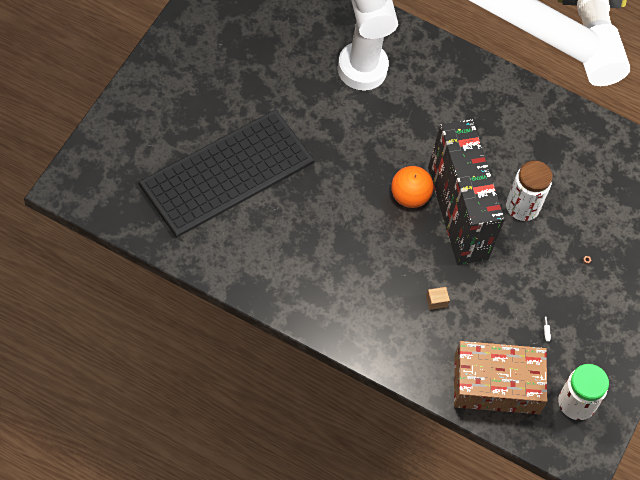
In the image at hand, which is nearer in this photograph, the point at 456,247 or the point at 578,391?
the point at 578,391

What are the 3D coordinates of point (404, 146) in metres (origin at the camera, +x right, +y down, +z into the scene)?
(0.159, -0.176, 2.991)

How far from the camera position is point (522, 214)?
2912mm

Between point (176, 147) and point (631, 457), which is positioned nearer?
point (176, 147)

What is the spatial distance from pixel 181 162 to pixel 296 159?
0.695 feet

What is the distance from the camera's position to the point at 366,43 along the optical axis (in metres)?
2.94

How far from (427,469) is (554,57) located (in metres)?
1.12

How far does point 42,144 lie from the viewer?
3.64 m

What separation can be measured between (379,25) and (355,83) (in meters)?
0.18

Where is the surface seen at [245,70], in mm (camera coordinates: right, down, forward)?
(-142, -324, 3039)

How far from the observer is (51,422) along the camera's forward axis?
10.931 feet

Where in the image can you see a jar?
[583, 392]

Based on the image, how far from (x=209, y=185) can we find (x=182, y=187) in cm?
4.9

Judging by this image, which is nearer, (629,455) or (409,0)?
(629,455)

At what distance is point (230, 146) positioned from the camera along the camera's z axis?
9.648 feet

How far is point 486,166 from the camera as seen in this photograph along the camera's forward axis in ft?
9.20

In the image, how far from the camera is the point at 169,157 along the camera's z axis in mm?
2935

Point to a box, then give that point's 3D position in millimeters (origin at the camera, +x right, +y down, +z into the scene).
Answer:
(465, 192), at (254, -83, 2775)

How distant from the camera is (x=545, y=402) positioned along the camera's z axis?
8.896ft
